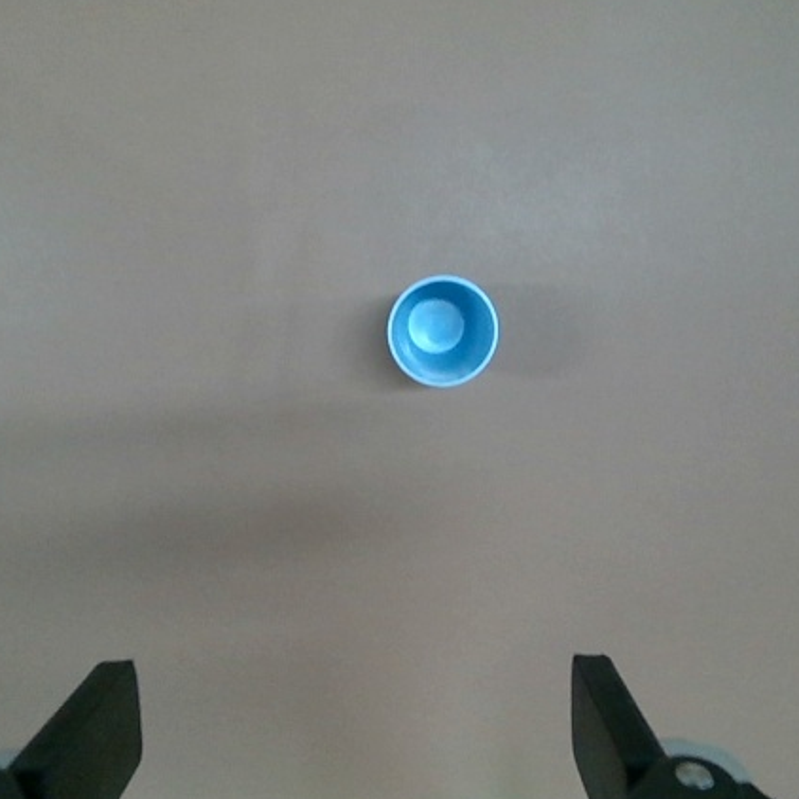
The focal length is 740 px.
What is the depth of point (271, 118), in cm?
60.4
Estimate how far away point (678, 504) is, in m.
0.649
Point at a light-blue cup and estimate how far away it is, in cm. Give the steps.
Pixel: (443, 328)
Edge pixels: (443, 275), (443, 387)
Size in pixels = 387 - 275 = 112 px
Real size ~ 8.2 cm
Distance = focal length * real size / size in pixels = 740 * 8.2 / 112 = 54.2 cm
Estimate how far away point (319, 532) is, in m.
0.657
